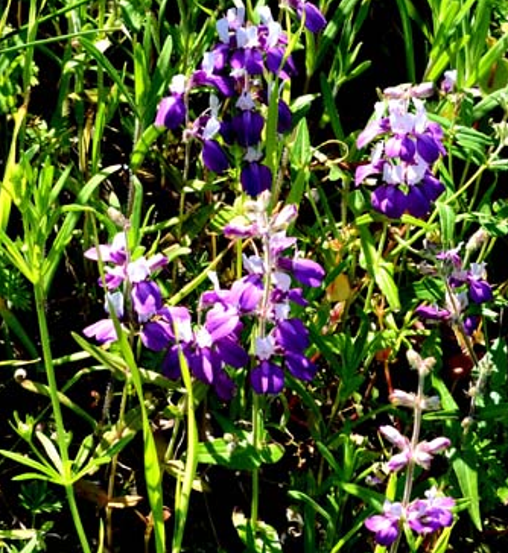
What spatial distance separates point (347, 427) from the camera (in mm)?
2122

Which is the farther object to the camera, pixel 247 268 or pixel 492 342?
pixel 492 342

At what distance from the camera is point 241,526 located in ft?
6.93

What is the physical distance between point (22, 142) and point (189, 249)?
336mm

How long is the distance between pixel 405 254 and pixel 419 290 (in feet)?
0.57

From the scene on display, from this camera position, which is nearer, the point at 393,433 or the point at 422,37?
the point at 393,433

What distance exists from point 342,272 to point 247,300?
379 mm

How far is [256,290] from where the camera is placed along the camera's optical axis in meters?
1.97

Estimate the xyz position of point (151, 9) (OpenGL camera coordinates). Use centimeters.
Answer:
(-16, 42, -234)

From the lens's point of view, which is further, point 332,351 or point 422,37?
point 422,37

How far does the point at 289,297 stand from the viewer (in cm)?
200

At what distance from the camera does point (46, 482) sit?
2.22 m

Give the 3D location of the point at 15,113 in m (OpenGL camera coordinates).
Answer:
(-0.35, 0.24, -2.23)

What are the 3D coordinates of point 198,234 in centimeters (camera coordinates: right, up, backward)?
(-9, 7, -233)

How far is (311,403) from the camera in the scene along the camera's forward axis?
6.97 feet

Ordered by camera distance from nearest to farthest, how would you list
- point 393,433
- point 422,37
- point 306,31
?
1. point 393,433
2. point 306,31
3. point 422,37

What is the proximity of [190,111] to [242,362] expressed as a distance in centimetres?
59

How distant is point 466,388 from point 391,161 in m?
0.54

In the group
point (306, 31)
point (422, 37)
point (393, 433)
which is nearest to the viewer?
point (393, 433)

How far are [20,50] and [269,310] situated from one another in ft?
1.88

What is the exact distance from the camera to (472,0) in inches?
88.5

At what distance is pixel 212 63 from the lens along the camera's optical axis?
2.10 meters

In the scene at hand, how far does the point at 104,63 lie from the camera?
218 cm
